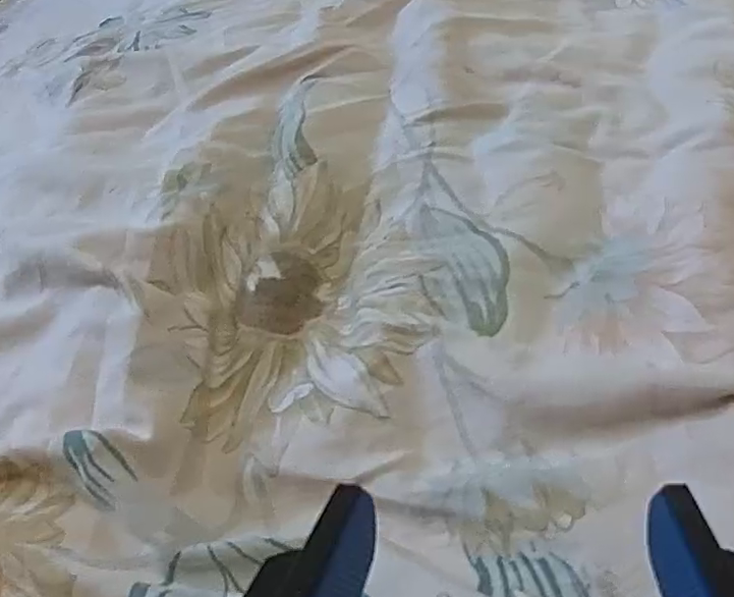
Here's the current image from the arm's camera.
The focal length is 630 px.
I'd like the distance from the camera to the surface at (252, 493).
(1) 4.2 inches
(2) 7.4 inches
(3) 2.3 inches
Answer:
(2)
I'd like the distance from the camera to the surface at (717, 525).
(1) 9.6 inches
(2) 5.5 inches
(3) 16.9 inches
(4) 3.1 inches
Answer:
(2)
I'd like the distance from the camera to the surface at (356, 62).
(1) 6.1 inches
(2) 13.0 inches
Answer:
(2)
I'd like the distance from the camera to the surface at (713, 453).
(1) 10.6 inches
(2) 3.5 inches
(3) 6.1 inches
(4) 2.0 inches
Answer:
(3)
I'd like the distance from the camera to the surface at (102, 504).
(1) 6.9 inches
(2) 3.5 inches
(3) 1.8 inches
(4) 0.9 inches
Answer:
(1)
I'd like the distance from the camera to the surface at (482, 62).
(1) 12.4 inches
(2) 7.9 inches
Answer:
(1)
